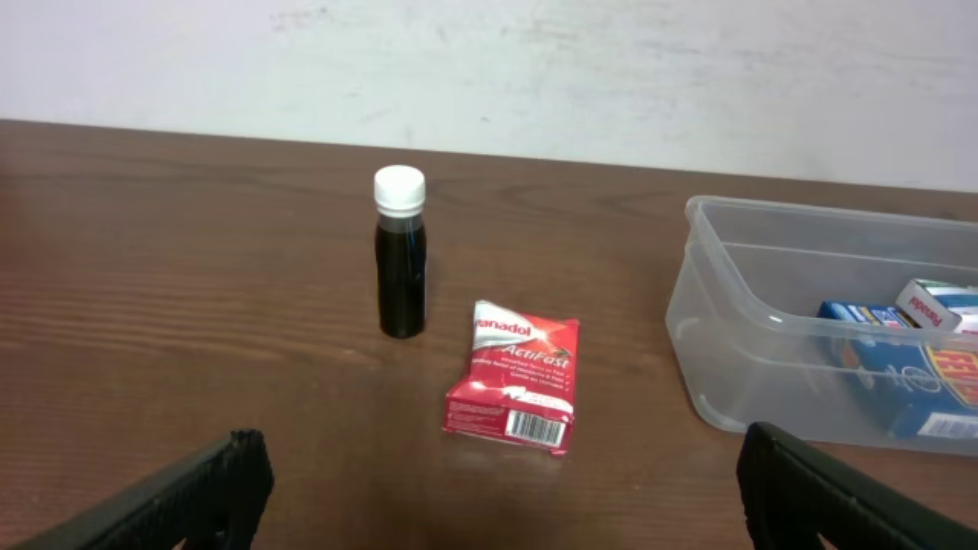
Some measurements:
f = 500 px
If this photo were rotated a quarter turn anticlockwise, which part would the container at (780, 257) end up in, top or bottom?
top

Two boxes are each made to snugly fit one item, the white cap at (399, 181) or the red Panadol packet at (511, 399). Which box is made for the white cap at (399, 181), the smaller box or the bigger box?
the smaller box

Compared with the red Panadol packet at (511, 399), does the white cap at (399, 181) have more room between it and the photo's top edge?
no

